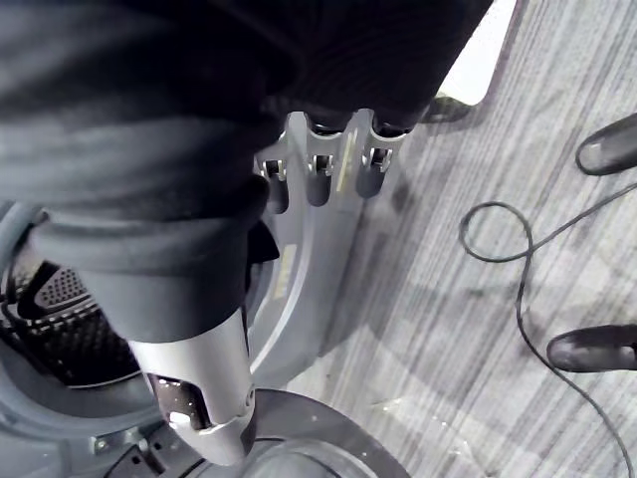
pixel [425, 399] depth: 64 centimetres
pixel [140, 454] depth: 34 centimetres
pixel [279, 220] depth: 43 centimetres
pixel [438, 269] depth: 60 centimetres
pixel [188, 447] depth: 36 centimetres
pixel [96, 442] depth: 31 centimetres
